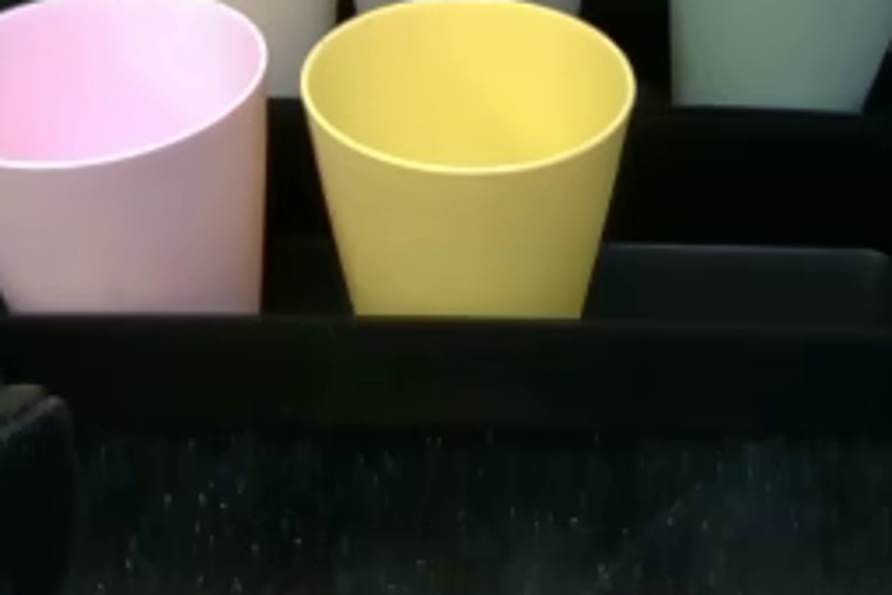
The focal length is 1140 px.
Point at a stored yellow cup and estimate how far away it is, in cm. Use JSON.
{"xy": [466, 92], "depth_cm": 29.1}
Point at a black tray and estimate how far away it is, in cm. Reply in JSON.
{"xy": [816, 292], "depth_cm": 33.4}
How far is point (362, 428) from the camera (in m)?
0.280
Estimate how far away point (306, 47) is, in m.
0.346
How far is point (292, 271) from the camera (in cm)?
32.6
